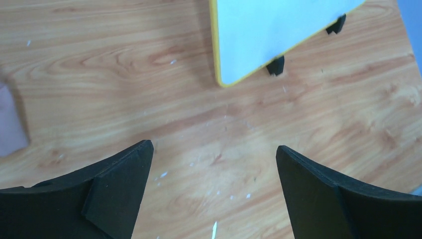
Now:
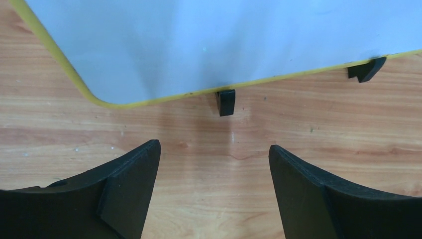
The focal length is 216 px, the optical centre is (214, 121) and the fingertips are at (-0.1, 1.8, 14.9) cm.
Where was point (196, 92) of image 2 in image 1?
[263, 65]
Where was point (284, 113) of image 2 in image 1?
[304, 66]
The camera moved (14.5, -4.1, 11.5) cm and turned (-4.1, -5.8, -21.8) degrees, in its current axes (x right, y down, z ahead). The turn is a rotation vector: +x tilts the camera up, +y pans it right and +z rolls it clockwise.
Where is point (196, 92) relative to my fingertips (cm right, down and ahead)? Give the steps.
In image 1: (263, 65)
Lens distortion: small
With the camera's turn undone = (263, 65) rotated by (4.1, 5.8, 21.8) degrees = (309, 74)
Parallax in x = 309 - 196 = 113 px
Pixels from centre = 309 - 214 = 95 px
Depth = (focal length * move right - pixels from centre * move ahead) / parallax = (216 * 14.5 - 95 * 11.5) / 113 = (3132 - 1092.5) / 113 = 2039.5 / 113 = 18.0 cm
Right of the camera = (x - centre x) * depth / focal length = (196 - 214) * 18.0 / 216 = -1.5 cm
Down from the camera = (y - centre y) * depth / focal length = (92 - 121) * 18.0 / 216 = -2.4 cm
From the fingertips = (right, down, depth) - fingertips = (-1.5, -2.4, 18.0) - (-0.1, 1.8, 14.9) = (-1.4, -4.2, 3.1) cm
Between the fingers? no
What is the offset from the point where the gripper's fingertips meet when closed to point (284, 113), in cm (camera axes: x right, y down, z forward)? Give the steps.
In image 1: (304, 66)
Lens distortion: small
With the camera's turn undone = (304, 66) rotated by (4.1, 5.8, 21.8) degrees = (350, 91)
Parallax in x = 350 - 284 = 66 px
Pixels from centre = 350 - 214 = 136 px
Depth = (focal length * move right - pixels from centre * move ahead) / parallax = (216 * 14.5 - 136 * 11.5) / 66 = (3132 - 1564) / 66 = 1568 / 66 = 23.8 cm
Right of the camera = (x - centre x) * depth / focal length = (284 - 214) * 23.8 / 216 = 7.7 cm
Down from the camera = (y - centre y) * depth / focal length = (113 - 121) * 23.8 / 216 = -0.9 cm
From the fingertips = (right, down, depth) - fingertips = (7.7, -0.9, 23.8) - (-0.1, 1.8, 14.9) = (7.8, -2.7, 8.9) cm
Between the fingers? no
